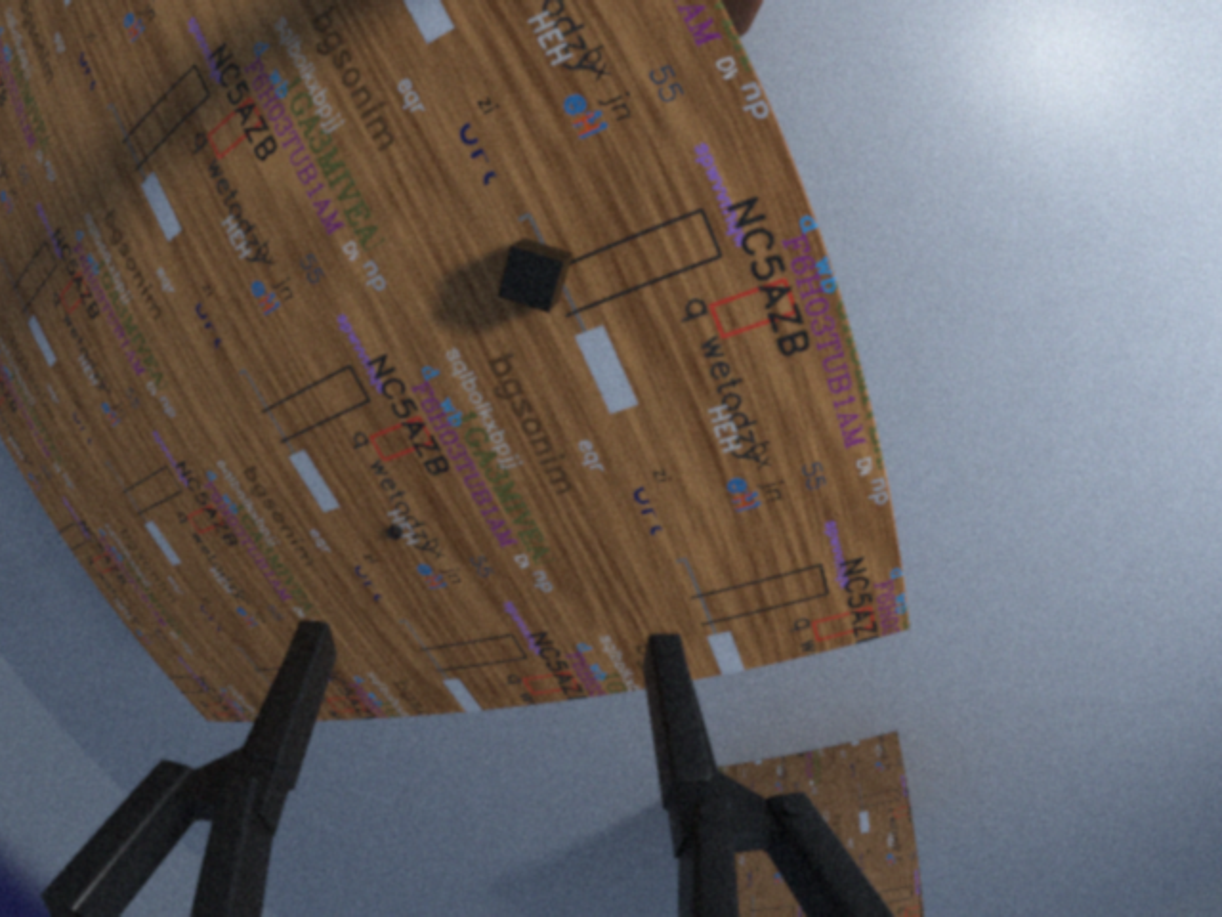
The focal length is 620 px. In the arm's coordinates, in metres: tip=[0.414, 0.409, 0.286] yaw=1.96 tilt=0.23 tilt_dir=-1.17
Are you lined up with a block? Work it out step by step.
Block: pixel (535, 274)
Going straight down, the gripper lands at: (631, 298)
Gap right in the image ~ -0.057 m
Gap up in the image ~ 0.019 m
Image right, in the arm's axes = (cos(yaw), sin(yaw)) = (cos(1.96), sin(1.96)) = (-0.379, 0.925)
Image up, in the arm's axes = (-sin(yaw), cos(yaw)) = (-0.925, -0.379)
Move = gap right * image right + gap up * image up = -0.057 * (-0.379, 0.925) + 0.019 * (-0.925, -0.379) = (0.004, -0.060) m
New position = tip + move = (0.414, 0.409) + (0.004, -0.060) = (0.418, 0.349) m
Distance to move = sqrt(0.004**2 + (-0.060)**2) = 0.060 m
Lined up (within 0.02 m)? 0.060 >= 0.02, so no
